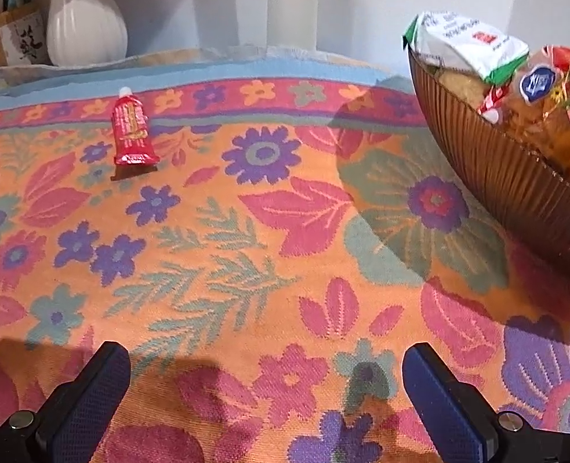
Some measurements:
Operator: What's the distance from my viewpoint to the spot at pixel (31, 387)?
Robot: Depth: 0.109 m.
Operator: whats closer to the camera the red tube or the spot at pixel (71, 431)
Robot: I'd say the spot at pixel (71, 431).
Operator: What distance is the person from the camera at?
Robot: I can't spot any person.
